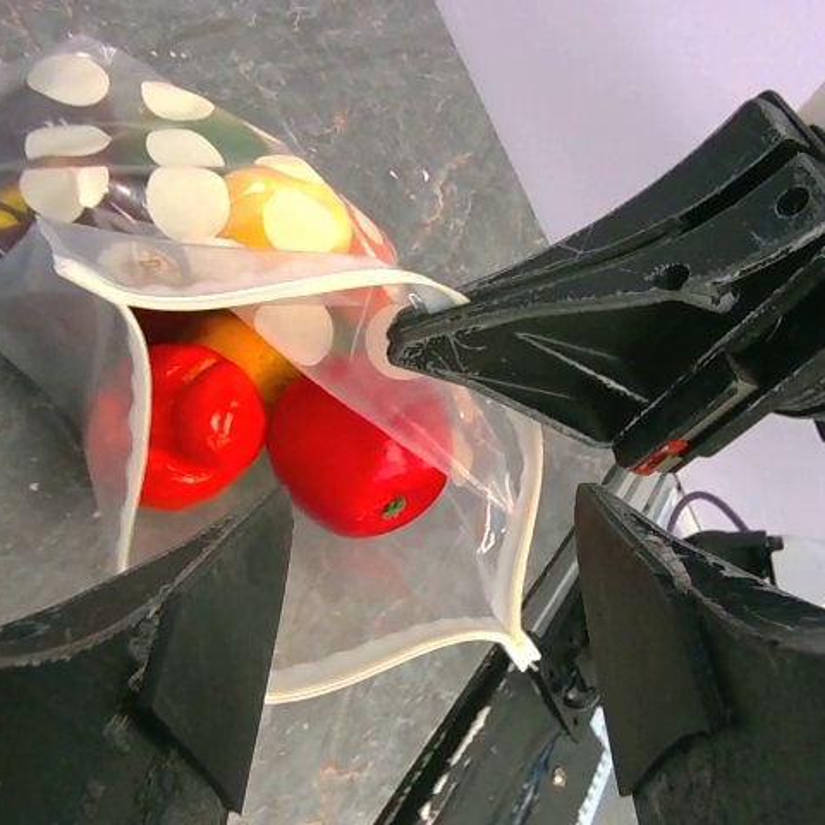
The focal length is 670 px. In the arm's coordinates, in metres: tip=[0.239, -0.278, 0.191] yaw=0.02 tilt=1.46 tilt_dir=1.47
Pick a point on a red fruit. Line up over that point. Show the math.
Red fruit: pixel (207, 404)
Going straight down, the gripper lands at: (83, 623)
Offset right in the picture: about -0.007 m, ignoring height (the point only appears right of the landing spot because of the viewpoint)
Offset up in the picture: about 0.061 m
Picture right, in the arm's axes = (cos(yaw), sin(yaw)) = (cos(0.02), sin(0.02)) = (1.000, 0.020)
Picture up, in the arm's axes = (-sin(yaw), cos(yaw)) = (-0.020, 1.000)
Move = offset right * picture right + offset up * picture up = -0.007 * (1.000, 0.020) + 0.061 * (-0.020, 1.000) = (-0.008, 0.061) m
Goal = tip + move = (0.239, -0.278) + (-0.008, 0.061) = (0.231, -0.217) m
Length of the move = sqrt((-0.008)^2 + 0.061^2) = 0.062 m
Lined up already (within 0.02 m)? 0.062 >= 0.02, so no
